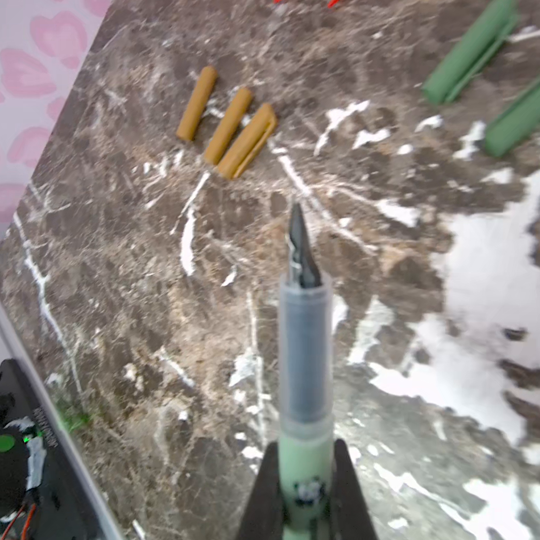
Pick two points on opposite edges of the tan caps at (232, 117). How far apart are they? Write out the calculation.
Physical size ≈ 6.0 cm
Edges: (208, 163), (248, 89)
Size in the image = √((248 - 208)² + (163 - 89)²) = 84 px
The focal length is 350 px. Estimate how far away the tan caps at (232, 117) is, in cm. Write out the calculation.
Depth = focal length · physical size / size in the image = 350 · 6.0 / 84 = 25.0 cm
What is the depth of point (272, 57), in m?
0.266
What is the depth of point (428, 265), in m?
0.181
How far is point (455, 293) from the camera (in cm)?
17.3
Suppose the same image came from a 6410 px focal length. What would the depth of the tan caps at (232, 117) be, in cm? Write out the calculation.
Depth = focal length · physical size / size in the image = 6410 · 6.0 / 84 = 457.9 cm
